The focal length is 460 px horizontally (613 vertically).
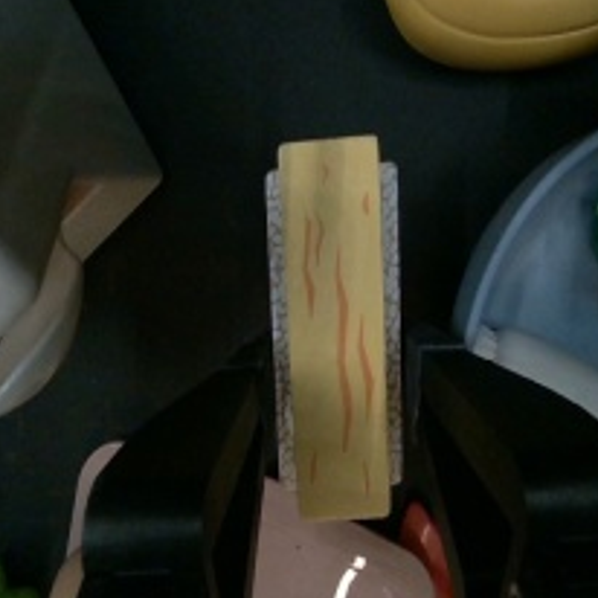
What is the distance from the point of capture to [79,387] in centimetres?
18.9

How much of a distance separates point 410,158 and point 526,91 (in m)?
0.044

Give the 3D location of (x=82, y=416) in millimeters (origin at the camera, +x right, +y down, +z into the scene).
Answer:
(-89, 36, 190)

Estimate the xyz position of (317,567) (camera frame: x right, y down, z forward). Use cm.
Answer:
(0.8, 8.3, 18.8)

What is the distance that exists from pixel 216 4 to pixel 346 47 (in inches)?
1.95

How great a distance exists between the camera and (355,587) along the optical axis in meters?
0.188

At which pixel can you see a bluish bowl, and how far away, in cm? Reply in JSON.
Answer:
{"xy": [555, 245], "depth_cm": 15.8}

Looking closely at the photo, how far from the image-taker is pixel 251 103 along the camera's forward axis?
169 millimetres

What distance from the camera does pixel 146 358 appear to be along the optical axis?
184 mm

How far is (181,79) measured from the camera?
0.558 feet

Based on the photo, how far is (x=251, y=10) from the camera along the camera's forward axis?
0.165 meters

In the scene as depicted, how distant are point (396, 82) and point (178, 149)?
83mm

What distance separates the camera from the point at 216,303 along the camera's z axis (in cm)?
17.9

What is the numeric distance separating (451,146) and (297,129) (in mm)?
56

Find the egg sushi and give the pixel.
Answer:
(338, 312)

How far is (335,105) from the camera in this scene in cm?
16.6
